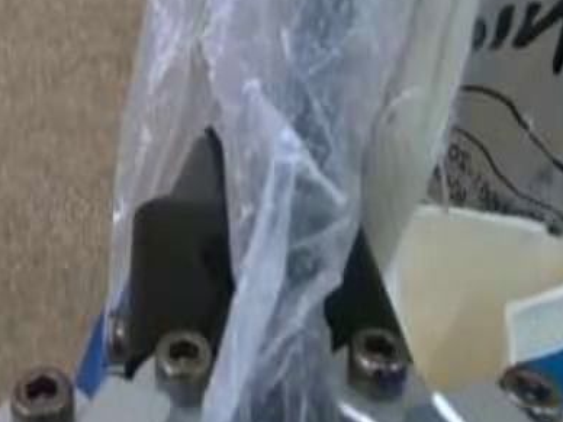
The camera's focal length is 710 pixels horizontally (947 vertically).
[request] If you measured from the camera, would the surface at [520, 34] or the surface at [55, 167] be closer? Use a full sentence.
[reply] Of the surface at [520, 34] and the surface at [55, 167], the camera is closer to the surface at [520, 34].
[request] From the camera's viewpoint, is the surface at [489, 102] closer in than the surface at [60, 238]?
[reply] yes
[request] Estimate how far from the lens the surface at [557, 87] is. A rough figure will do. Use a full sentence.
[reply] The range from the camera to the surface at [557, 87] is 0.22 m.
[request] How far is it from the surface at [520, 34] over to the surface at [489, 41]? A rough figure will do. Use a full sentence.
[reply] The actual distance between the surface at [520, 34] and the surface at [489, 41] is close to 0.01 m.
[request] How distant is the surface at [55, 167] from the surface at [489, 102]? A rough figure will do. Use a full sentence.
[reply] A straight line from the surface at [489, 102] to the surface at [55, 167] would be 0.28 m long.
[request] Checking: how far is the surface at [489, 41] from my camera right now? A rough figure will do. Use a full sentence.
[reply] The camera is separated from the surface at [489, 41] by 0.22 m.
